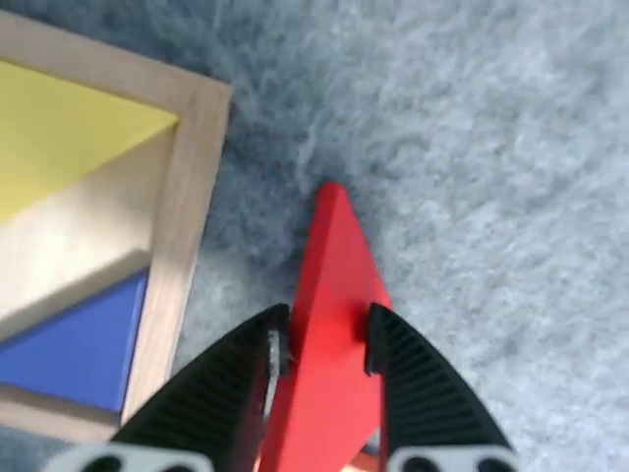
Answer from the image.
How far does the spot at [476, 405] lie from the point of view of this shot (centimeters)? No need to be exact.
9 cm from the camera.
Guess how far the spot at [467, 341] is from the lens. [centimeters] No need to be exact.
Depth: 14 cm.
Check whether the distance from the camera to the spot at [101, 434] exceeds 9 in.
No.
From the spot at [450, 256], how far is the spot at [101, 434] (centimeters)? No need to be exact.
~12 cm
